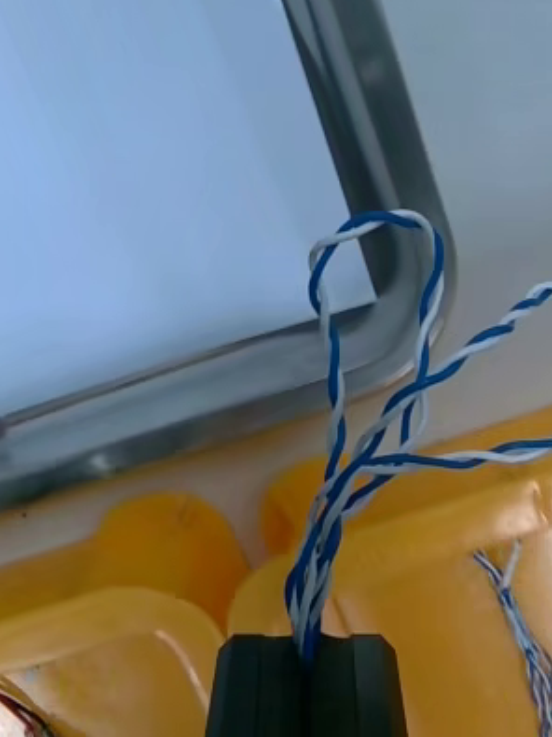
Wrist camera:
[request] What's the camera depth reading for the point at column 228, row 465 in metres? Return JSON.
[reply] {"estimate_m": 0.263}
[request] How far away does the point at column 519, row 135 sit from the point where this was shot in metres? Return JSON.
[reply] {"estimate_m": 0.222}
[request] camera to the metal tray at column 353, row 135 distance pls
(Unit: metres) Return JSON.
[reply] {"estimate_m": 0.215}
[request] Please estimate how far the point at column 519, row 135 lies from the metal tray at column 353, row 135. (Unit: metres) Return JSON.
[reply] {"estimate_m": 0.054}
[request] does the camera sit more than 0.12 metres from the point at column 196, row 10
Return JSON.
[reply] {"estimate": true}
[request] Measure how far the point at column 196, row 10 and the point at column 347, row 284 are from each other. (Unit: metres) Return JSON.
[reply] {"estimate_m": 0.095}
